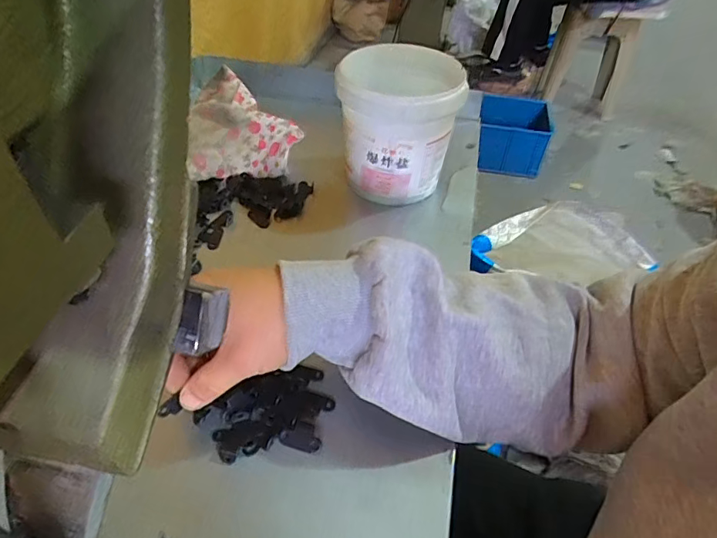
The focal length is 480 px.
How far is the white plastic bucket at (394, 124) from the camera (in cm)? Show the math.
Endpoints: (401, 43), (401, 205)
Real span ~ 16.9 cm
Span in pixels = 205 - 43 = 162 px
Distance from the camera = focal length * real span / span in pixels = 480 * 16.9 / 162 = 50.1 cm
